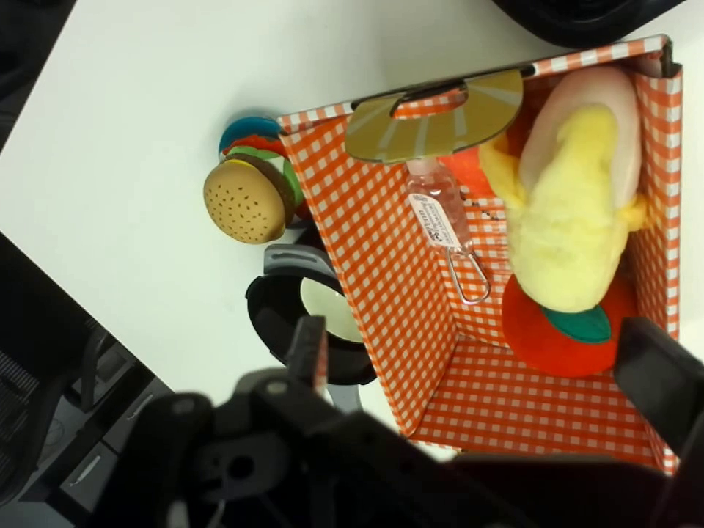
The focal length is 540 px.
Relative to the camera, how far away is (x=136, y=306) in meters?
0.665

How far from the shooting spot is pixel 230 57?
0.382 m

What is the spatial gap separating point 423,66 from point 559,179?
0.157m

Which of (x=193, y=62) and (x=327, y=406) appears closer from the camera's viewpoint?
(x=327, y=406)

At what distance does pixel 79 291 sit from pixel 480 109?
64.1 cm

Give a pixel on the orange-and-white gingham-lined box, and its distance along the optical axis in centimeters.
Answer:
[380, 294], 36.2 centimeters

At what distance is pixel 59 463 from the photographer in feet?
7.761

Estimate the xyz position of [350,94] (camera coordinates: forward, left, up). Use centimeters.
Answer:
(36.2, 0.1, 11.4)

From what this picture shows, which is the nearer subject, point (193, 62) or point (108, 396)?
point (193, 62)

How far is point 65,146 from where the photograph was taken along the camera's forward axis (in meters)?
0.522

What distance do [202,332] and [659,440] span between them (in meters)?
0.485

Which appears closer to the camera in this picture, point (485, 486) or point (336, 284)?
point (485, 486)

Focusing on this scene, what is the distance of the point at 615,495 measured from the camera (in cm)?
8.7

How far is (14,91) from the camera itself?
1.407m

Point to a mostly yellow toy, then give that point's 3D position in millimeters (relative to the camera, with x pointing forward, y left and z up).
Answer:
[565, 242], at (227, -91, 9)

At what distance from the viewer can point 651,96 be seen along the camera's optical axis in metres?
0.208

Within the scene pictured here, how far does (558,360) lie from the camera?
32.6cm

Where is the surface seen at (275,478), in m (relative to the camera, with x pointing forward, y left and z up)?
(0.116, 0.016, -0.046)

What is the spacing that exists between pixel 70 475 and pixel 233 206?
2420 millimetres

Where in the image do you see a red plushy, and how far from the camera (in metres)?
[549,356], 0.327 metres

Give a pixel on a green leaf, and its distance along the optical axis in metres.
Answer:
(584,326), 0.307 metres
